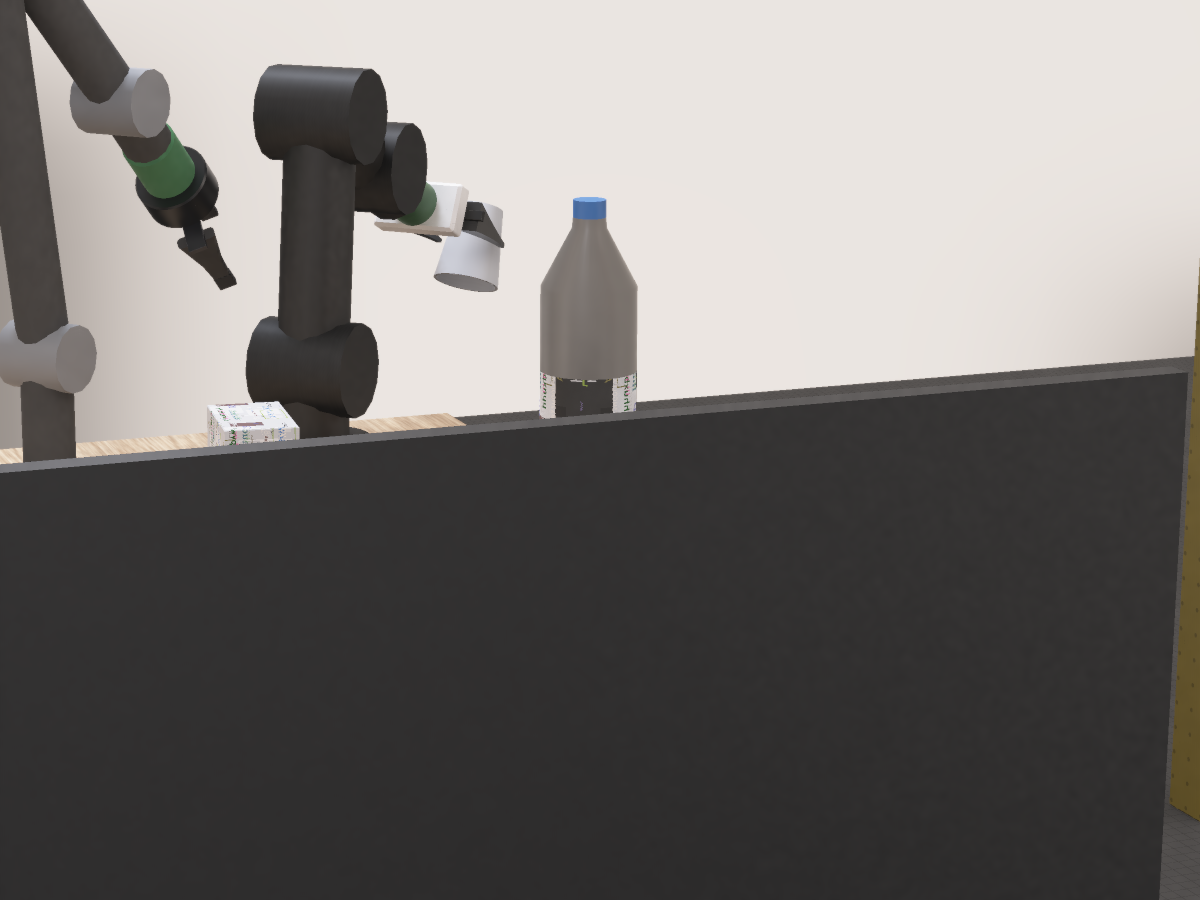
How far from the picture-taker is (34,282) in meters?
2.76

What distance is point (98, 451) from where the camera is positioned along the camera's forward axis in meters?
3.07

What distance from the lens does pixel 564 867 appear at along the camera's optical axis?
184.2 centimetres

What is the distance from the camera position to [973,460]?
189.1 cm

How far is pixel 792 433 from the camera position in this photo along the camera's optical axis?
6.027ft

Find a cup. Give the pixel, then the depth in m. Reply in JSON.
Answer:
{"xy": [471, 259], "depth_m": 3.298}

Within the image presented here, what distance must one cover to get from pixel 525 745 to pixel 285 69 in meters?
1.26

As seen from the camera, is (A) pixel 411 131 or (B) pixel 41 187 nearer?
(B) pixel 41 187

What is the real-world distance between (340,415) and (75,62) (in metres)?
0.44

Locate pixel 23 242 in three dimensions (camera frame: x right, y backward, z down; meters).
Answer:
(-0.527, -2.746, -0.190)

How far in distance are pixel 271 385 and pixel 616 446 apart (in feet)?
3.91

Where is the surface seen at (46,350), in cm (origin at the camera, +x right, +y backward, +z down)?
(-51.1, -277.4, -9.2)

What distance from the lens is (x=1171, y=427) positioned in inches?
76.51

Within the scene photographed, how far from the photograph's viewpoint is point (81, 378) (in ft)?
9.21

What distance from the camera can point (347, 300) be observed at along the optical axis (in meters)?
2.95

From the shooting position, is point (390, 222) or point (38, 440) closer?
point (38, 440)

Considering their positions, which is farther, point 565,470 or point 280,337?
point 280,337

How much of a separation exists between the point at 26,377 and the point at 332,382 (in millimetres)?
298
